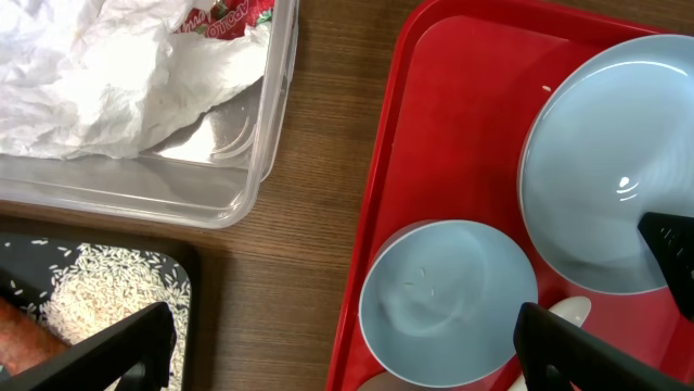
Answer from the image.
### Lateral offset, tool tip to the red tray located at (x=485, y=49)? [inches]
Around 3.8 inches to the right.

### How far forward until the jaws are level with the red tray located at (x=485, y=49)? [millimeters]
About 194 millimeters along the axis.

